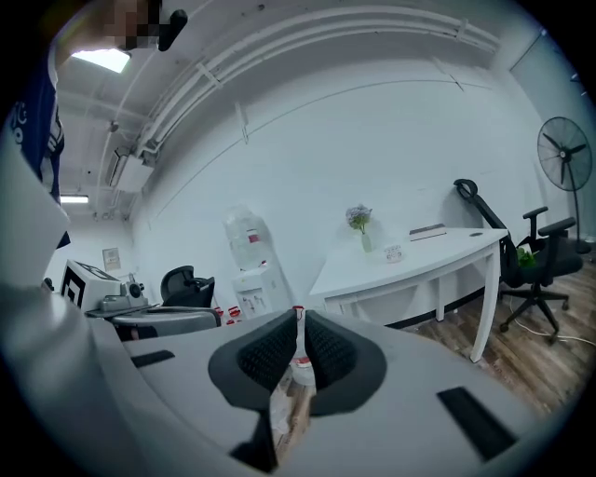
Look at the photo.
> Checking: how far is point (342, 215) from my camera right now (inches)?
About 42.1 inches.
> Which is further off, point (314, 218) or point (194, 190)?
Point (194, 190).
> Judging by depth only, is point (395, 202) nearer to the viewer than point (253, 189)? (Y/N)
Y.
> Point (424, 276) is how far from the camera (inches)?
About 16.3 inches.
